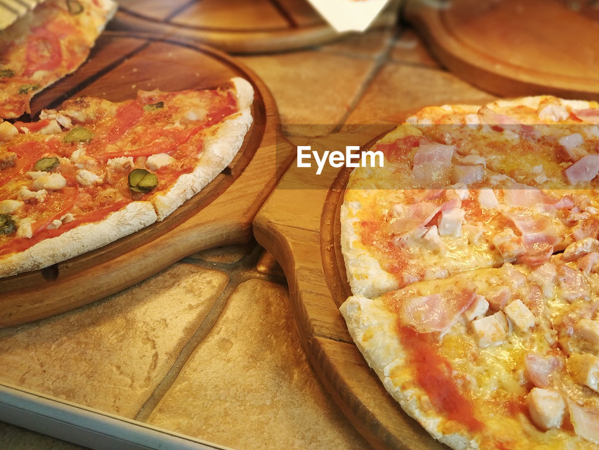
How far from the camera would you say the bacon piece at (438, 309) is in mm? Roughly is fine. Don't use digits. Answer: Five hundred ten millimetres
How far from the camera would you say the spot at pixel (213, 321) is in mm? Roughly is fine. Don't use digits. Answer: Five hundred forty millimetres
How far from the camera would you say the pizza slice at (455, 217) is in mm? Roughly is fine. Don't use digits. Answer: Five hundred fifty-two millimetres
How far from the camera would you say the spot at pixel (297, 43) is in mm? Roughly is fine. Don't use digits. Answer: Seven hundred seventy-nine millimetres
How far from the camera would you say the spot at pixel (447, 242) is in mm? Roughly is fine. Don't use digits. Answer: Five hundred fifty-three millimetres
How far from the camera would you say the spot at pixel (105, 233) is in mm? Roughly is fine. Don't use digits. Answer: Five hundred thirty-seven millimetres
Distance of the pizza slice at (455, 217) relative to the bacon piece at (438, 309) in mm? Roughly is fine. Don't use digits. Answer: Sixty-nine millimetres
